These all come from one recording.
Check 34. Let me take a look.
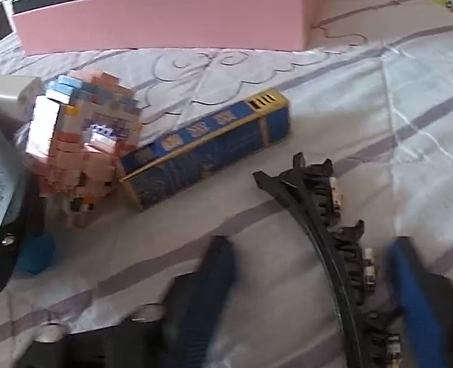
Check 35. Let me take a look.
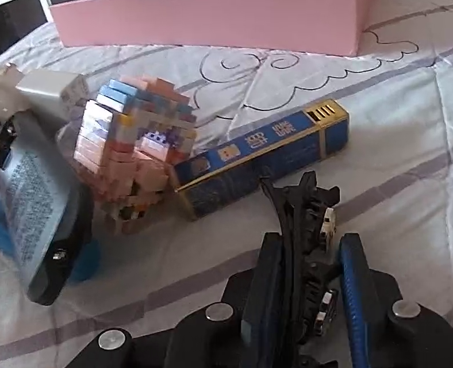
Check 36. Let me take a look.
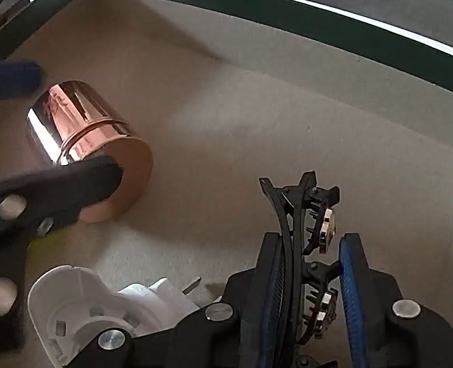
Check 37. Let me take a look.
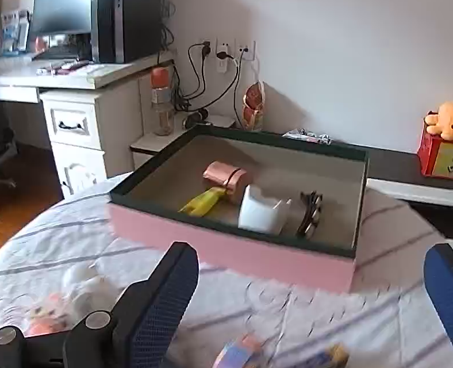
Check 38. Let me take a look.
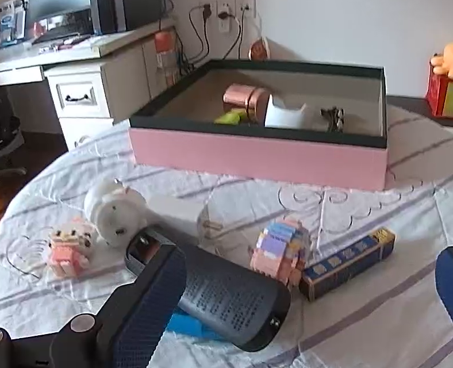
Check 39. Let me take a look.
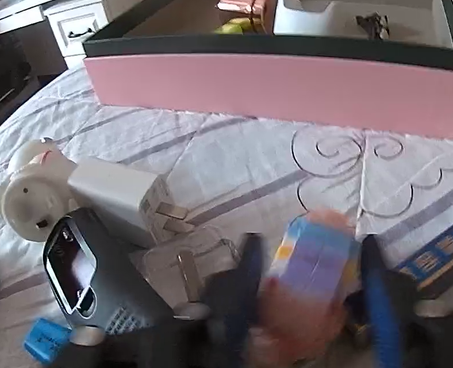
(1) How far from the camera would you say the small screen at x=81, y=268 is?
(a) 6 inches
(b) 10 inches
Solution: (a) 6 inches
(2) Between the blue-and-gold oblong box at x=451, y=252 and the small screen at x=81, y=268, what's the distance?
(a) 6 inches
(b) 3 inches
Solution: (a) 6 inches
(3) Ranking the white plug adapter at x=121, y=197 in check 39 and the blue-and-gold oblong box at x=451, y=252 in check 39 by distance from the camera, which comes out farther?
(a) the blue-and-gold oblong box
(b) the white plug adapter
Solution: (b) the white plug adapter
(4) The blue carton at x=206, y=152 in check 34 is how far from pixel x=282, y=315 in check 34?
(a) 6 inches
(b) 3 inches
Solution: (b) 3 inches
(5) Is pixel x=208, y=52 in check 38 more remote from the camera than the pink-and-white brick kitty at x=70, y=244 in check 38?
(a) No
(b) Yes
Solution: (b) Yes
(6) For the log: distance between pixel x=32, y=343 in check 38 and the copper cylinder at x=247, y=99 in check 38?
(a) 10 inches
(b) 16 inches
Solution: (b) 16 inches
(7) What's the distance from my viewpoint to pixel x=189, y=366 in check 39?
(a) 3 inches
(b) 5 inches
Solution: (a) 3 inches
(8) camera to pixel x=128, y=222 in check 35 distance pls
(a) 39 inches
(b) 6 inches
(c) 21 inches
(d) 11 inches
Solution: (b) 6 inches
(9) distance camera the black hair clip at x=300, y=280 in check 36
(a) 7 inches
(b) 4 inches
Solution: (b) 4 inches
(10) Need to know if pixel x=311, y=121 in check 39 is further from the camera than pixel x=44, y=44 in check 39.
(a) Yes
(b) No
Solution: (b) No
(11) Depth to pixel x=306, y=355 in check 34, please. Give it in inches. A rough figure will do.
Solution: 4 inches
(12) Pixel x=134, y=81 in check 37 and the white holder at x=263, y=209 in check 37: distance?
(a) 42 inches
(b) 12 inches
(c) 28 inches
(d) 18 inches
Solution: (a) 42 inches
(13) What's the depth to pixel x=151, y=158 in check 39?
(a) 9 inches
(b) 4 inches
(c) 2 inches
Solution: (a) 9 inches
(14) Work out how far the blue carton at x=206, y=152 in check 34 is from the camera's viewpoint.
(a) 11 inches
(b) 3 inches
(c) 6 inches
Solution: (c) 6 inches
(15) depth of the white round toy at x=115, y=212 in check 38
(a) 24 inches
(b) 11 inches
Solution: (b) 11 inches
